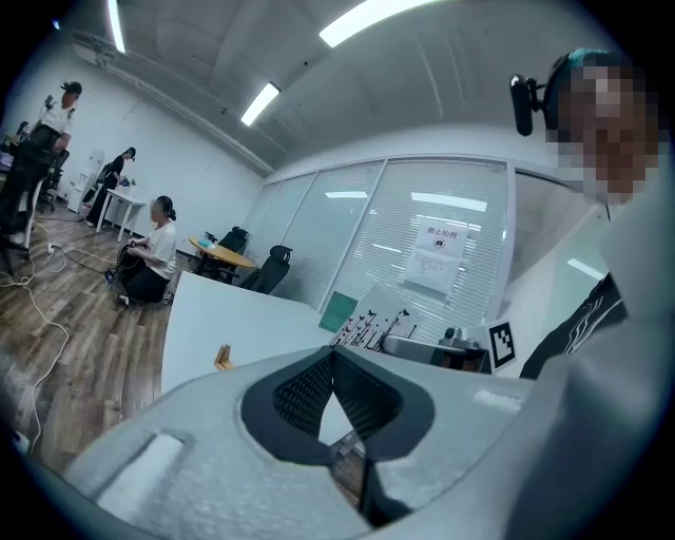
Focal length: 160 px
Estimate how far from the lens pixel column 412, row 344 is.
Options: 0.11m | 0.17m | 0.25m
0.17m
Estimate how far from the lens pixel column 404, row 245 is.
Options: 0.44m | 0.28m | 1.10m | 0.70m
1.10m
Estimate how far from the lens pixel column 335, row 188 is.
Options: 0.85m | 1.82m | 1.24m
1.82m
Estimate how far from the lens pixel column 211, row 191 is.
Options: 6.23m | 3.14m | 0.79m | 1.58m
3.14m
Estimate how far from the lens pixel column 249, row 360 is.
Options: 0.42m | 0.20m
0.42m
